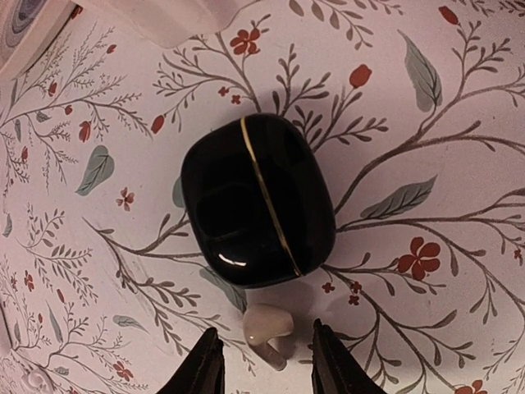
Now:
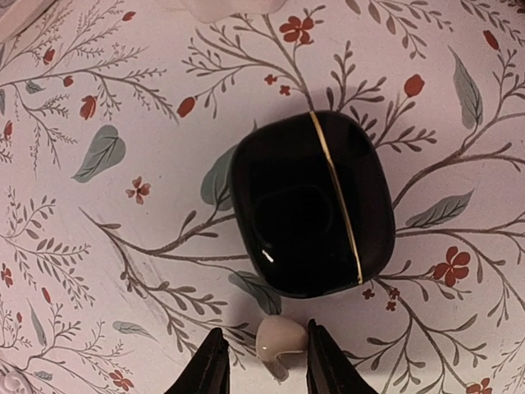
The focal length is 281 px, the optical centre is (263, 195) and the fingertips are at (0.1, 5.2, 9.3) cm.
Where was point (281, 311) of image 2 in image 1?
[247, 303]
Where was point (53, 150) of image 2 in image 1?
[60, 170]
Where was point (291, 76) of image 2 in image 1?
[241, 86]
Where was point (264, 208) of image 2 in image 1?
[204, 207]
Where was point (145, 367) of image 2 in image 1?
[141, 357]
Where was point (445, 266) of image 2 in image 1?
[411, 258]
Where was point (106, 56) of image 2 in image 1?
[95, 86]
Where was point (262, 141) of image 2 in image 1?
[200, 148]
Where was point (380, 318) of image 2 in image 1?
[343, 313]
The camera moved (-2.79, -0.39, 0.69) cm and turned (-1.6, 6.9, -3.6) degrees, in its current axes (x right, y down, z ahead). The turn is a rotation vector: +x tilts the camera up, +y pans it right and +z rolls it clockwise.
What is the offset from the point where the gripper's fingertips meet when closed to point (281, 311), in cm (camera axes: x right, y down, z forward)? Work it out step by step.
Match in image 1: (247, 303)
Lens distortion: small
With the camera's turn undone = (247, 303) rotated by (1.6, -6.9, 3.6) degrees = (206, 293)
Shift in x = 206 - 281 = -75 px
Pixels from centre = 206 - 263 = -57 px
Depth = (focal length × move right - pixels from centre × move ahead) / shift = (281 × (-2.79) - (-57) × 0.69) / (-75) = (-783.99 - (-39.33)) / (-75) = -744.66 / (-75) = 9.9 cm
Right of the camera ≈ 0.7 cm
Down from the camera ≈ 4.4 cm
From the fingertips = (right, down, depth) - fingertips = (0.7, 4.4, 9.9) - (0.1, 5.2, 9.3) = (0.6, -0.8, 0.6) cm
Would the fingertips close on that exact spot? maybe
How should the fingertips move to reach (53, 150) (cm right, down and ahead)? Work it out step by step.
Match in image 1: (60, 170)
Lens distortion: too large to triangulate
Depth ≈ 11.1 cm
Right of the camera ≈ -10.4 cm
Down from the camera ≈ -2.2 cm
From the fingertips = (right, down, depth) - fingertips = (-10.4, -2.2, 11.1) - (0.1, 5.2, 9.3) = (-10.5, -7.4, 1.8) cm
Would the fingertips close on that exact spot? no
